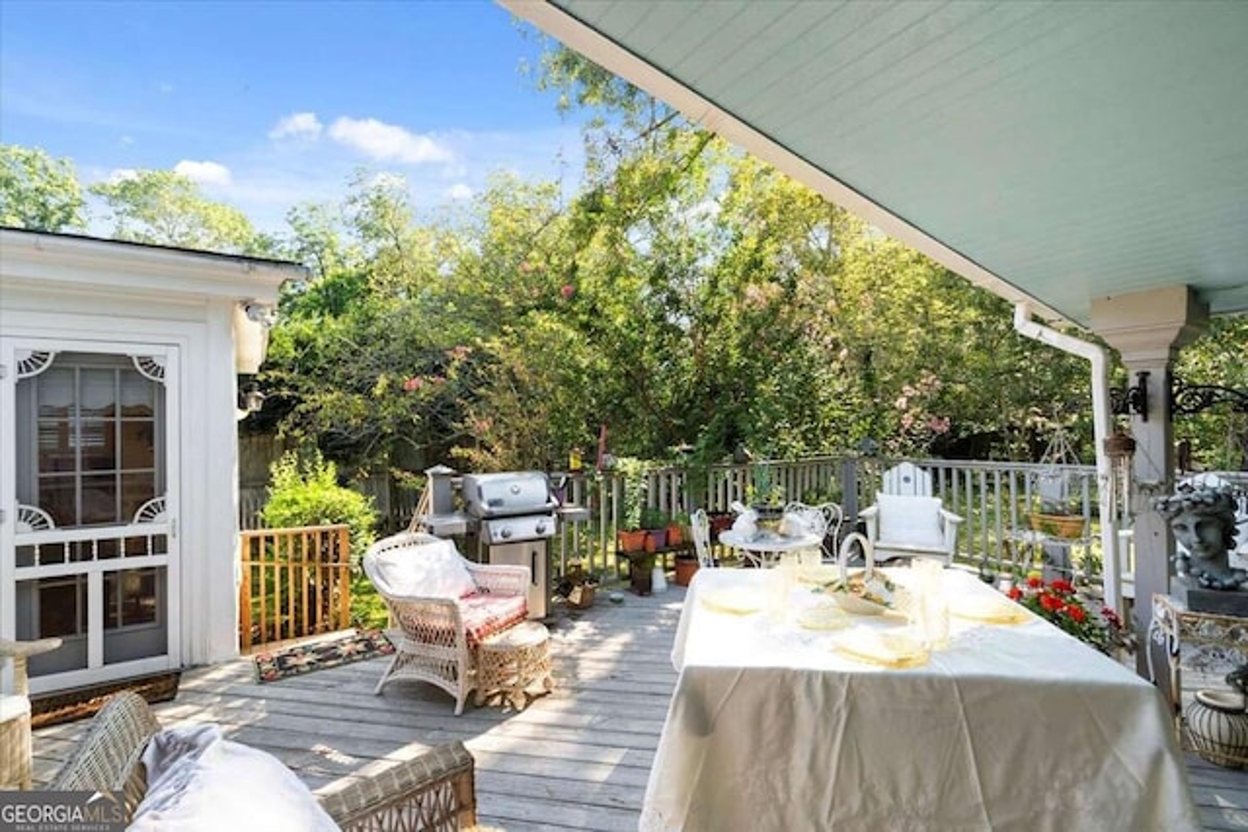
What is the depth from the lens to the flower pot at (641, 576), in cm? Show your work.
Opposite edges: (642, 550), (637, 595)
Real size across the view ≈ 40.3 cm
Apparent size = √((642 - 637)² + (595 - 550)²) = 45 px
Focal length ≈ 630 px
Depth = focal length · real size / apparent size = 630 · 40.3 / 45 = 564.2 cm
